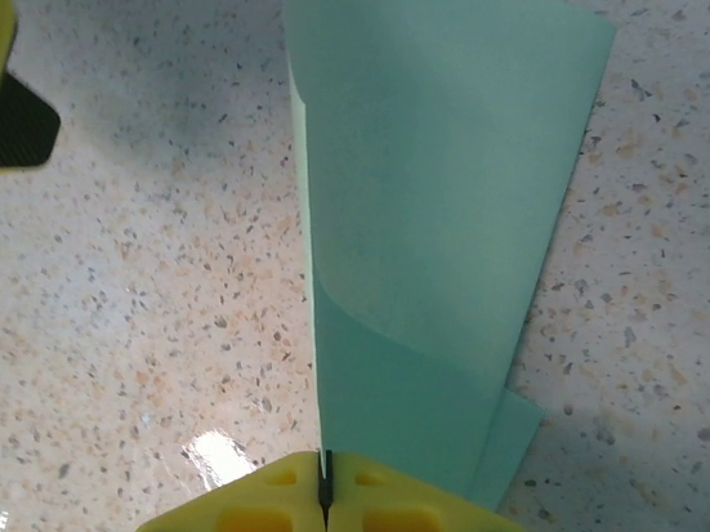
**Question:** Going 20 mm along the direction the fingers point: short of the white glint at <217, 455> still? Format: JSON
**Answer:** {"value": true}

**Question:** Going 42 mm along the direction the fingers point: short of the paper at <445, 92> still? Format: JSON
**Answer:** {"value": true}

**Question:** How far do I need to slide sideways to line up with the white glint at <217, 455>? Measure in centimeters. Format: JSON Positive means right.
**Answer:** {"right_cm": -3.1}

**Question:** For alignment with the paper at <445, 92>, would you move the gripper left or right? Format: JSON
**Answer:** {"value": "right"}

